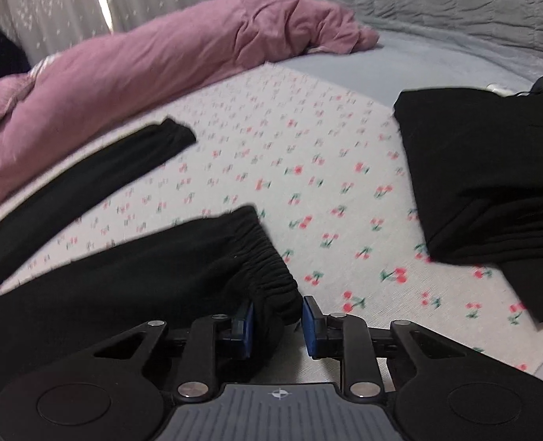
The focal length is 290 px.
Question: distance from camera to the surface at <262, 279> (m)? Answer in JSON.
Answer: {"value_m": 0.150}

Question: Okay, the surface at <388, 59> versus the surface at <325, 339>: which one's closer to the camera? Answer in JSON.
Answer: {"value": "surface at <325, 339>"}

Question: If you measured straight from the surface at <325, 339> to the surface at <344, 217> with a ruler, what would you get (m)? Answer in JSON.
Answer: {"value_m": 0.143}

Question: What's the camera's distance to the surface at <344, 217> (m)? Answer in JSON.
Answer: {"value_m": 0.219}

Question: Of the surface at <142, 169> and the surface at <60, 115>, which has the smaller depth? Answer in JSON.
Answer: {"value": "surface at <142, 169>"}

Question: Need depth of the surface at <84, 146> from the camera. [m] Answer in JSON.
Answer: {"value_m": 0.556}

